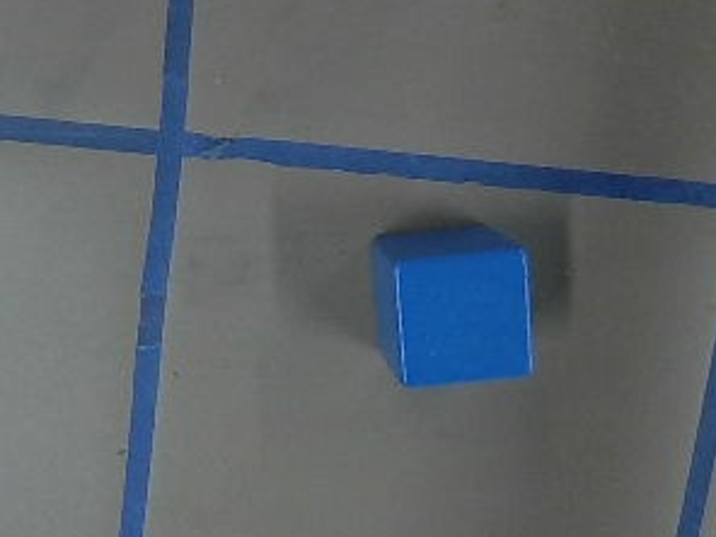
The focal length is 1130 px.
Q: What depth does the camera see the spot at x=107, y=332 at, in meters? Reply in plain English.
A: The range from the camera to the spot at x=107, y=332 is 0.447 m.
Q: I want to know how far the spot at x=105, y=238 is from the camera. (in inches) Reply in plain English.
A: From the lens, the spot at x=105, y=238 is about 17.3 in away.
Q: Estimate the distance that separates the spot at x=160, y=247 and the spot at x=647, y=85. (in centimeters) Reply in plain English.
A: distance from the spot at x=160, y=247 to the spot at x=647, y=85 is roughly 20.2 cm
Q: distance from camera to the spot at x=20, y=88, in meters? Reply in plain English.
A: From where the picture was taken, the spot at x=20, y=88 is about 0.423 m away.
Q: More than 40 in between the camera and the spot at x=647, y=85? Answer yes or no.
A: no
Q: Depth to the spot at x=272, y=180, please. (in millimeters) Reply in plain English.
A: The z-distance from the camera to the spot at x=272, y=180 is 446 mm.
